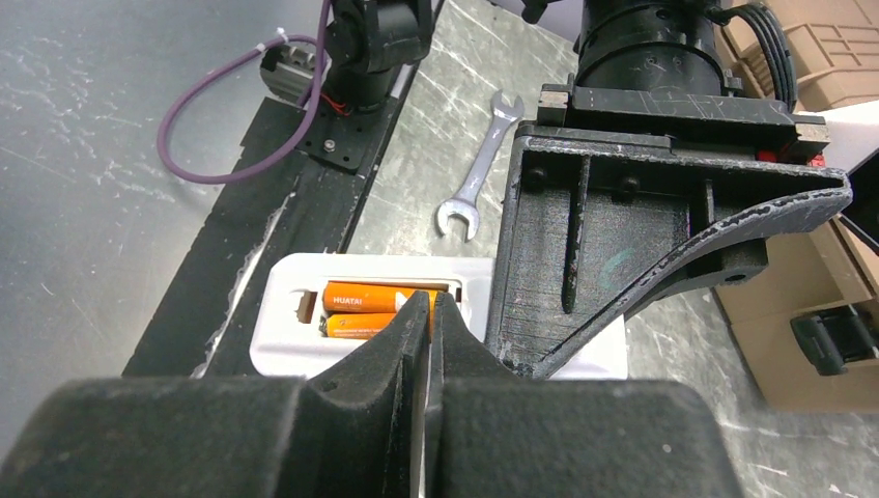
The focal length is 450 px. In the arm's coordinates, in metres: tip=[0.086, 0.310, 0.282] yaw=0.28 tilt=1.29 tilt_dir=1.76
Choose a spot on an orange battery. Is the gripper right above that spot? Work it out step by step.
Orange battery: at (358, 326)
Going straight down, the gripper lands at: (344, 385)
Offset right in the image ≈ -0.020 m (as if seen from straight overhead; perspective puts the point's pixel right of the landing spot)
Offset up in the image ≈ -0.006 m (as if seen from straight overhead; perspective puts the point's pixel above the landing spot)
Image right, in the arm's axes = (cos(yaw), sin(yaw)) = (cos(0.28), sin(0.28)) = (0.961, 0.276)
Image up, in the arm's axes = (-sin(yaw), cos(yaw)) = (-0.276, 0.961)
Move = offset right × image right + offset up × image up = -0.020 × (0.961, 0.276) + (-0.006) × (-0.276, 0.961) = (-0.018, -0.011) m
New position = tip + move = (0.086, 0.310) + (-0.018, -0.011) = (0.068, 0.299) m
Length of the move = √((-0.018)² + (-0.011)²) = 0.021 m
Lined up (within 0.02 m)? 0.021 ≥ 0.02, so no
